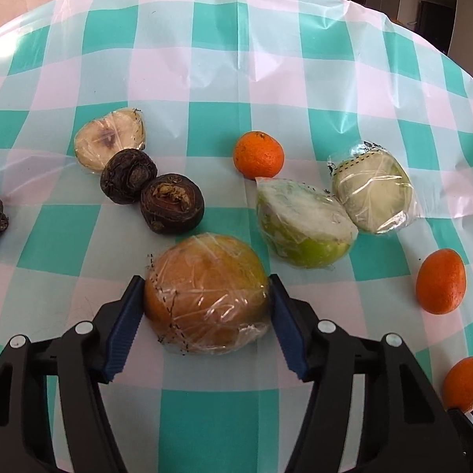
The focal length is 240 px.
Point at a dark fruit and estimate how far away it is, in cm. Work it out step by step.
Location: (171, 203)
Opposite edges: (142, 214), (202, 194)
Size in the image = √((202 - 142)² + (214 - 194)²) = 63 px
Physical size ≈ 3.9 cm
Depth = focal length × physical size / size in the image = 240 × 3.9 / 63 = 14.9 cm
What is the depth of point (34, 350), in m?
0.06
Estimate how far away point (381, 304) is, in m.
0.12
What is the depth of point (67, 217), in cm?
16.0
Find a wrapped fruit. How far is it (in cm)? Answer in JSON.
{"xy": [205, 293], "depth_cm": 9.4}
